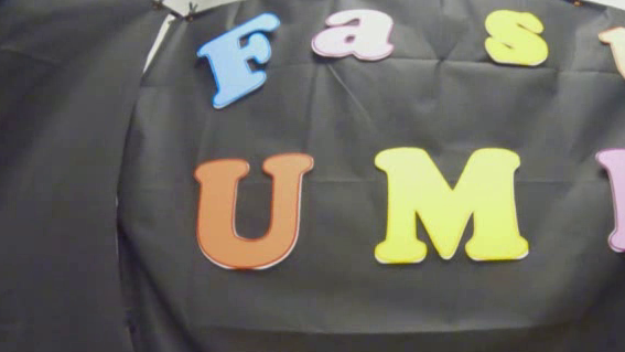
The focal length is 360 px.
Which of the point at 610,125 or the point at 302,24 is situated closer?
the point at 610,125

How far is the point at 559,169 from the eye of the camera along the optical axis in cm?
71.5

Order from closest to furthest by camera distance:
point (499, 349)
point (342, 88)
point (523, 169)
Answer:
point (499, 349)
point (523, 169)
point (342, 88)

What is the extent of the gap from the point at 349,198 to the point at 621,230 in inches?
26.03

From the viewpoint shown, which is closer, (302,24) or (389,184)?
(389,184)

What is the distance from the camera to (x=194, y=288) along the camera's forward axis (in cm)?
80.3

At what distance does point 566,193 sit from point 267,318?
77.8 cm

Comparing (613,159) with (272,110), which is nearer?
(613,159)

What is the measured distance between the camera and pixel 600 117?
2.383 feet

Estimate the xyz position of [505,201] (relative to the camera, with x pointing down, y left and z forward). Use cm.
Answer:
(5.5, -43.4, 72.1)

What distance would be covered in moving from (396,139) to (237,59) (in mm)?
611

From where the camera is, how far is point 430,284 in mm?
683

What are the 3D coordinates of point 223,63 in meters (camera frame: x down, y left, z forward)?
(-0.423, 0.316, 1.076)

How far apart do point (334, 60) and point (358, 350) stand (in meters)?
0.862

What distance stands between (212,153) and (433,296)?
27.67 inches

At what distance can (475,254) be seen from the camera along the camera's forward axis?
2.247 ft

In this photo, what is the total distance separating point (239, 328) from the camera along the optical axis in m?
0.738

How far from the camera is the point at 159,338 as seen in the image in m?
0.788

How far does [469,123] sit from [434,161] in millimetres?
154

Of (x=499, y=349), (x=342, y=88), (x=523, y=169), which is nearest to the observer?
(x=499, y=349)

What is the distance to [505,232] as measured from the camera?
0.688 m

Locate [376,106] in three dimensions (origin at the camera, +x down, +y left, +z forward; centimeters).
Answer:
(-20.7, -15.2, 89.5)

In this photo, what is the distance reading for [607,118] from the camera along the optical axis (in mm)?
719
